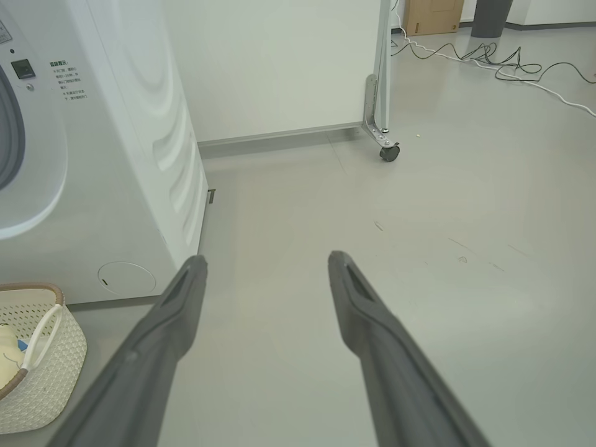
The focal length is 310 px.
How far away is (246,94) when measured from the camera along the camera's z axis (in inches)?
39.11

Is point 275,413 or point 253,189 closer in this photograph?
point 275,413

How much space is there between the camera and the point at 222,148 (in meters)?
1.20

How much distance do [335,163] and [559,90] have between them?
1172mm

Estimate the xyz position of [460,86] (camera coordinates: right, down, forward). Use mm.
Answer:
(779, -656, 1545)

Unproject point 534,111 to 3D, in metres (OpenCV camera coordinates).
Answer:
(0.918, -0.437, 1.266)

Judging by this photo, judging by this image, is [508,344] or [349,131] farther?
[349,131]

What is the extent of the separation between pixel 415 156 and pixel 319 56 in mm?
439

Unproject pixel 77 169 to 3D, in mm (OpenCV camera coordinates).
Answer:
(-317, -77, 416)

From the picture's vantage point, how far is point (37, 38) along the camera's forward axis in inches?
12.35

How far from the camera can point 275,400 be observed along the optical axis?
0.48 meters

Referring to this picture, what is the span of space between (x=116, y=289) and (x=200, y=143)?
633 millimetres

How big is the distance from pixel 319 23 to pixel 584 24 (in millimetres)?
2733

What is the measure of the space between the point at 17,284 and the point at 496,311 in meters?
0.86

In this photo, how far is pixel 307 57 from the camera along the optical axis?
3.141ft

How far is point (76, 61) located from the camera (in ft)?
1.10

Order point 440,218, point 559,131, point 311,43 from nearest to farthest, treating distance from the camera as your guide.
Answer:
point 440,218
point 311,43
point 559,131

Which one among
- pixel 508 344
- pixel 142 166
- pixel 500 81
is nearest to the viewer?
pixel 142 166

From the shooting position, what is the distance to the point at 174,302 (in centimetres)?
8.5

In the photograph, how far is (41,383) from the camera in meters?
0.41

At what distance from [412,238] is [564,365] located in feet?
1.13

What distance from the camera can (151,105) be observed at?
1.707ft

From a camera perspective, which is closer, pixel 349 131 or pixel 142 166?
pixel 142 166
